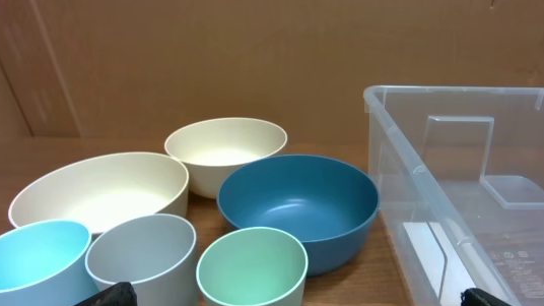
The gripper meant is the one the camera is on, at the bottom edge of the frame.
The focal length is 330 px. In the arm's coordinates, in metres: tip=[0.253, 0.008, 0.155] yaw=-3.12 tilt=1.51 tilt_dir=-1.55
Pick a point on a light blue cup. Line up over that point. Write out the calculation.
Light blue cup: at (18, 259)
Going straight down, the gripper lands: below the image
Offset right in the image ≈ -0.223 m
Offset up in the image ≈ 0.130 m
Image right, in the arm's axes = (cos(yaw), sin(yaw)) = (cos(-3.12), sin(-3.12)) = (-1.000, -0.022)
Image up, in the arm's axes = (-sin(yaw), cos(yaw)) = (0.022, -1.000)
Move = offset right × image right + offset up × image up = -0.223 × (-1.000, -0.022) + 0.130 × (0.022, -1.000) = (0.226, -0.125) m
New position = tip + move = (0.253, 0.008) + (0.226, -0.125) = (0.479, -0.117) m
Length of the move = √(0.226² + (-0.125)²) = 0.258 m
Already lined up (within 0.02 m)? 0.258 ≥ 0.02, so no
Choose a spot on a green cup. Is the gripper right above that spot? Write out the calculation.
Green cup: at (253, 263)
Going straight down, the gripper lands: below the image
Offset right in the image ≈ -0.037 m
Offset up in the image ≈ 0.139 m
Image right, in the arm's axes = (cos(yaw), sin(yaw)) = (cos(-3.12), sin(-3.12)) = (-1.000, -0.022)
Image up, in the arm's axes = (-sin(yaw), cos(yaw)) = (0.022, -1.000)
Move = offset right × image right + offset up × image up = -0.037 × (-1.000, -0.022) + 0.139 × (0.022, -1.000) = (0.040, -0.138) m
New position = tip + move = (0.253, 0.008) + (0.040, -0.138) = (0.293, -0.130) m
Length of the move = √(0.040² + (-0.138)²) = 0.144 m
Lined up (within 0.02 m)? 0.144 ≥ 0.02, so no
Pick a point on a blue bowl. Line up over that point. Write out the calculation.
Blue bowl: at (304, 195)
Going straight down, the gripper lands: below the image
Offset right in the image ≈ 0.008 m
Offset up in the image ≈ 0.301 m
Image right, in the arm's axes = (cos(yaw), sin(yaw)) = (cos(-3.12), sin(-3.12)) = (-1.000, -0.022)
Image up, in the arm's axes = (-sin(yaw), cos(yaw)) = (0.022, -1.000)
Move = offset right × image right + offset up × image up = 0.008 × (-1.000, -0.022) + 0.301 × (0.022, -1.000) = (-0.001, -0.301) m
New position = tip + move = (0.253, 0.008) + (-0.001, -0.301) = (0.252, -0.293) m
Length of the move = √((-0.001)² + (-0.301)²) = 0.301 m
Already lined up (within 0.02 m)? 0.301 ≥ 0.02, so no
